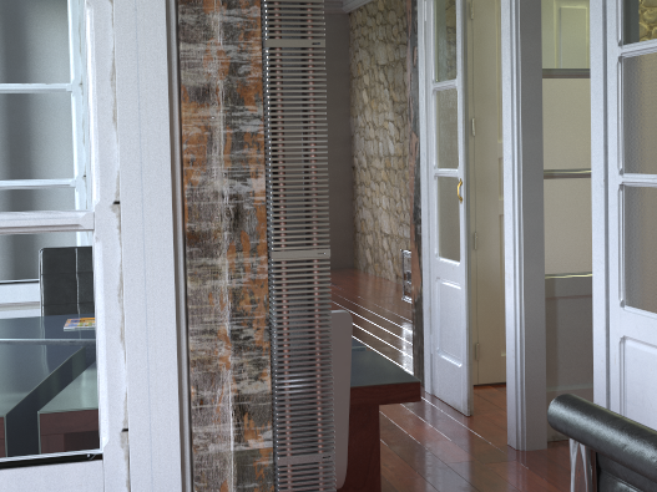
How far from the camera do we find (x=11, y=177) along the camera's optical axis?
2.03 m

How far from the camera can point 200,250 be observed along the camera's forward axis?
208 centimetres

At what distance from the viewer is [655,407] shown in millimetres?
3563

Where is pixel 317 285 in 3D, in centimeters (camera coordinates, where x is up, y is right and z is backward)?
(-8, -2, -211)

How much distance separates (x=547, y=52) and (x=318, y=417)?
2935mm

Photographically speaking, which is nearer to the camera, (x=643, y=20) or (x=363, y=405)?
(x=363, y=405)

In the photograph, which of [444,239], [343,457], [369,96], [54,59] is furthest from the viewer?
[369,96]

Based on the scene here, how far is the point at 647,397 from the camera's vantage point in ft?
11.8

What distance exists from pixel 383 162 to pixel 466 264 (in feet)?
18.8

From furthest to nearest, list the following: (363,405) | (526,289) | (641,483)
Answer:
1. (526,289)
2. (363,405)
3. (641,483)

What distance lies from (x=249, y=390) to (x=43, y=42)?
75 centimetres

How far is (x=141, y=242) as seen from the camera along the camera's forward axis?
2.07 meters

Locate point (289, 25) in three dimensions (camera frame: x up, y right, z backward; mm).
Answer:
(416, -72, -2076)

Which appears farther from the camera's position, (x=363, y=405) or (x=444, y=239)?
(x=444, y=239)

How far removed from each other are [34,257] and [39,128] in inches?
9.2

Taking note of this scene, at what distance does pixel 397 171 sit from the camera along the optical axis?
10471 mm

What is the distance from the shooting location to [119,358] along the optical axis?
2085 mm

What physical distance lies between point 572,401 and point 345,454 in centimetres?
158

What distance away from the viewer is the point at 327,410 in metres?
2.14

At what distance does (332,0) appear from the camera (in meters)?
11.8

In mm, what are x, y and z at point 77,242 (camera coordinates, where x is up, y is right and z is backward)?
(7, -462, -2066)

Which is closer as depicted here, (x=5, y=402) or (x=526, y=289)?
(x=5, y=402)

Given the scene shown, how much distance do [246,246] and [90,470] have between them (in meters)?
0.51
